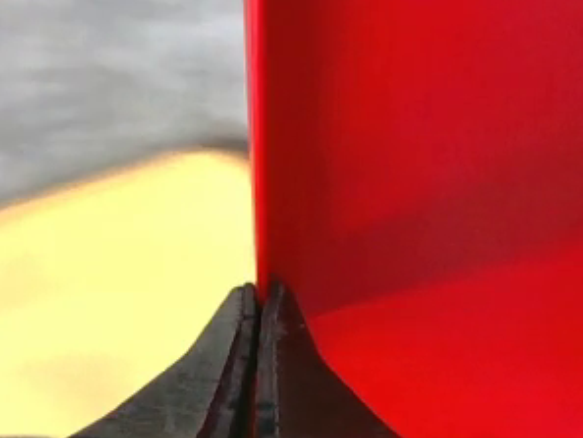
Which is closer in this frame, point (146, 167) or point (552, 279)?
point (552, 279)

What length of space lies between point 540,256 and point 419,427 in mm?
52

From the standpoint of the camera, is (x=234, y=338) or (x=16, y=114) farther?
(x=16, y=114)

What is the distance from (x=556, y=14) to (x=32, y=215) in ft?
1.04

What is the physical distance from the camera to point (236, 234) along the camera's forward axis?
34.0cm

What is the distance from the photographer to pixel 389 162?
131 mm

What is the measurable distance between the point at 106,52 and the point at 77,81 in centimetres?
2.3

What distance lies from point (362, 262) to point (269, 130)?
34 millimetres

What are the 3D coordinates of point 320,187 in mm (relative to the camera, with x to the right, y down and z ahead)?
(5, -5, 133)

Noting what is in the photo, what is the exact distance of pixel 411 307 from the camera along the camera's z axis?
0.494ft

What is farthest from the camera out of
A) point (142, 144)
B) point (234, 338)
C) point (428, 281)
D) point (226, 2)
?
point (142, 144)

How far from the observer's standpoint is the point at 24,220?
0.39 meters

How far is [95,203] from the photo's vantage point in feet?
1.19

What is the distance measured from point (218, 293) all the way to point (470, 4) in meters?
0.26

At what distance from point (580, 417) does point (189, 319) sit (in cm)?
23.3

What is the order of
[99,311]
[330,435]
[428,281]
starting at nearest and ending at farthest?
[330,435] < [428,281] < [99,311]

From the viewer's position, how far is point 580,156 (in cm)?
13.3

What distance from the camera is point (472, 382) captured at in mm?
165

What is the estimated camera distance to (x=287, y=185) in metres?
0.13

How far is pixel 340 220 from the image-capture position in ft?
0.45

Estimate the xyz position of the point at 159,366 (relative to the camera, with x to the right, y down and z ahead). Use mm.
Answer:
(-68, 76, 402)

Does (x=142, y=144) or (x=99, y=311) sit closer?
(x=142, y=144)

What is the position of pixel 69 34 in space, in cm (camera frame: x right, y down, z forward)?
(-9.4, -7.8, 32.5)
